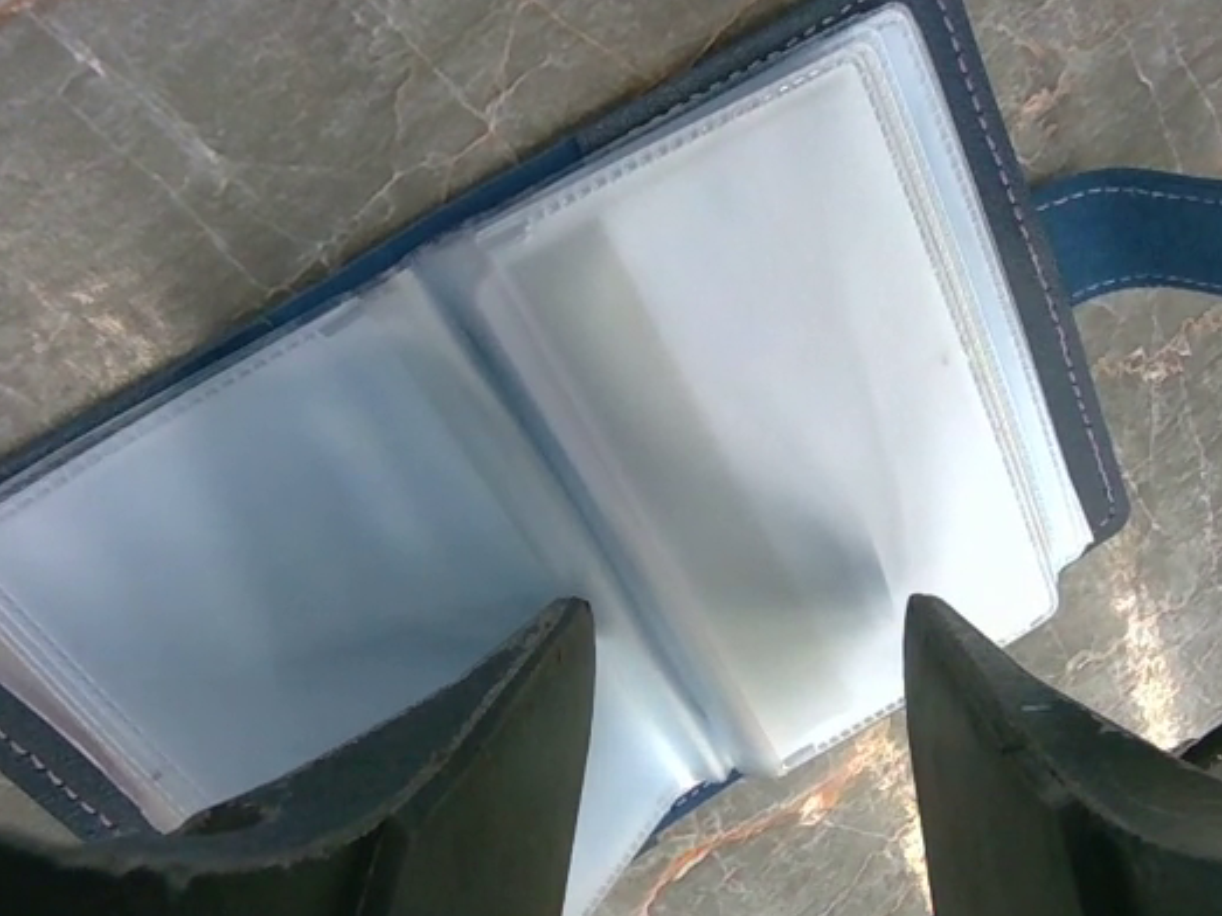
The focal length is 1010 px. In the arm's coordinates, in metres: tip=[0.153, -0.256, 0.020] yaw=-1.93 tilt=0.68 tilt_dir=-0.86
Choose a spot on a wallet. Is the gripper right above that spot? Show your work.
Wallet: at (688, 389)
Spot straight below the gripper: (743, 622)
Error right in the picture ≈ -0.008 m
Error up in the picture ≈ 0.035 m
Picture right, in the arm's axes = (cos(yaw), sin(yaw)) = (cos(-1.93), sin(-1.93)) = (-0.352, -0.936)
Picture up, in the arm's axes = (-sin(yaw), cos(yaw)) = (0.936, -0.352)
Move = error right × picture right + error up × picture up = -0.008 × (-0.352, -0.936) + 0.035 × (0.936, -0.352) = (0.036, -0.005) m
New position = tip + move = (0.153, -0.256) + (0.036, -0.005) = (0.189, -0.261) m
Distance to move = √(0.036² + (-0.005)²) = 0.036 m
Lined up (within 0.02 m)? 0.036 ≥ 0.02, so no
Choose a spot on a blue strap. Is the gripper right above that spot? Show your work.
Blue strap: at (1143, 225)
Spot straight below the gripper: (743, 622)
Error right in the picture ≈ 0.069 m
Error up in the picture ≈ 0.056 m
Picture right, in the arm's axes = (cos(yaw), sin(yaw)) = (cos(-1.93), sin(-1.93)) = (-0.352, -0.936)
Picture up, in the arm's axes = (-sin(yaw), cos(yaw)) = (0.936, -0.352)
Move = error right × picture right + error up × picture up = 0.069 × (-0.352, -0.936) + 0.056 × (0.936, -0.352) = (0.028, -0.084) m
New position = tip + move = (0.153, -0.256) + (0.028, -0.084) = (0.181, -0.340) m
Distance to move = √(0.028² + (-0.084)²) = 0.089 m
Lined up (within 0.02 m)? 0.089 ≥ 0.02, so no
